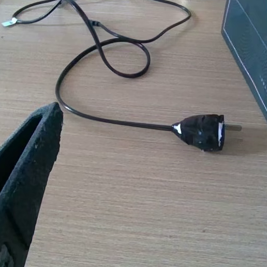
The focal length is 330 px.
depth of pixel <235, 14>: 343 mm.
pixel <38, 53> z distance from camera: 391 mm.
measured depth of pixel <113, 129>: 310 mm.
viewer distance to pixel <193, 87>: 338 mm.
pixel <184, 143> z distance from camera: 293 mm.
